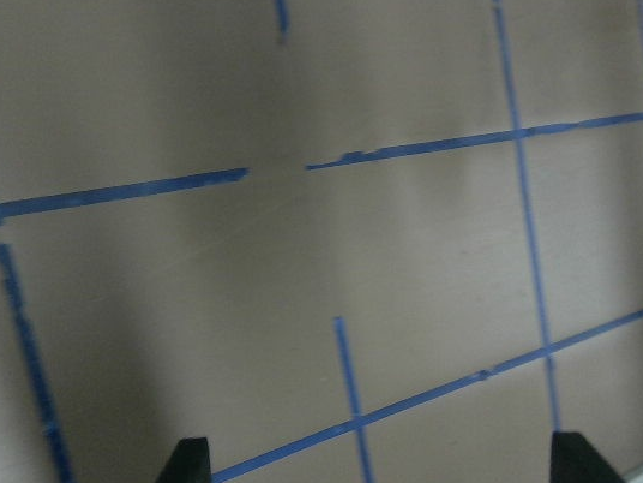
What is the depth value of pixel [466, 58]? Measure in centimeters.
55.4 cm
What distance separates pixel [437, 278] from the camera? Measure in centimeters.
55.0 cm
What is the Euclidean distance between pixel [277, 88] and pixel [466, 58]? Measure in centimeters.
20.7 cm
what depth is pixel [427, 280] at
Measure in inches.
21.4 in
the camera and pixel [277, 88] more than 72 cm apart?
no
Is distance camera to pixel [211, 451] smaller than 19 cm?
no
